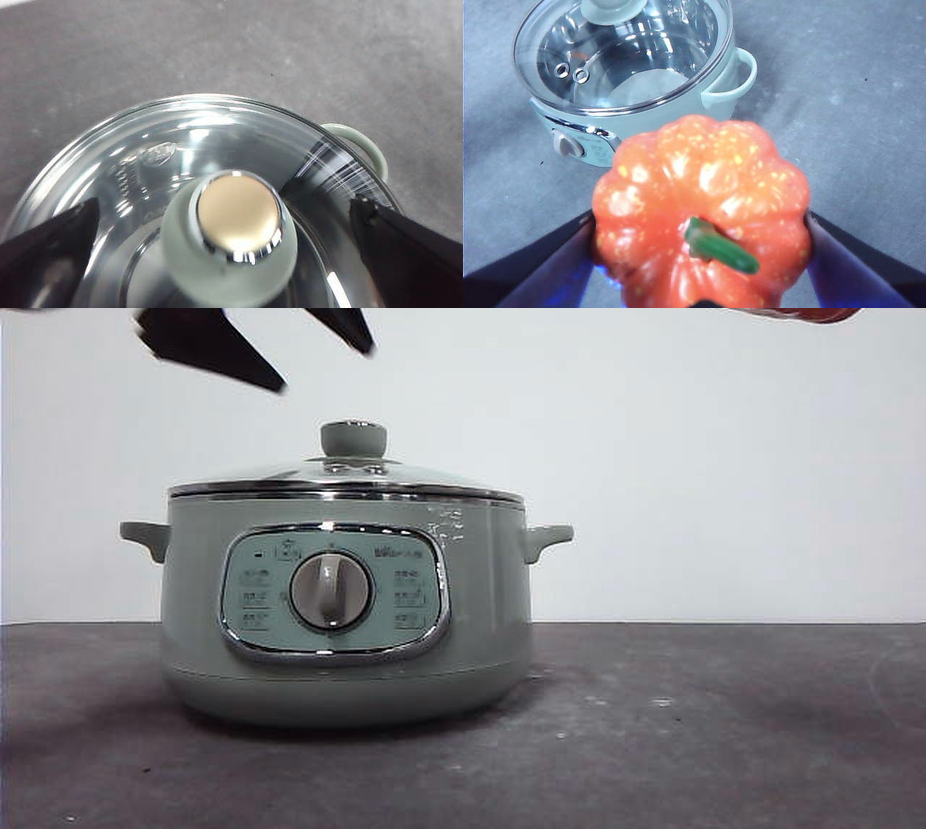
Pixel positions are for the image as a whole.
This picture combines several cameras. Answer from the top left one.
Side offset from my fingertips to the lid at (156,158) in inches? No need to be exact. Answer in a sentence. -> In the left-right direction, the lid at (156,158) is displaced from the claw by 2 inches to the left.
What forward distance along the approach axis separates the fingertips from the lid at (156,158) in inches? No need to be exact. Answer in a sentence. -> Looking down the gripper's axis, the fingertips are behind the lid at (156,158) by 6 inches.
Is the separation between the knob at (236,243) and the tool tip below 3 inches? Reply YES or NO. -> YES.
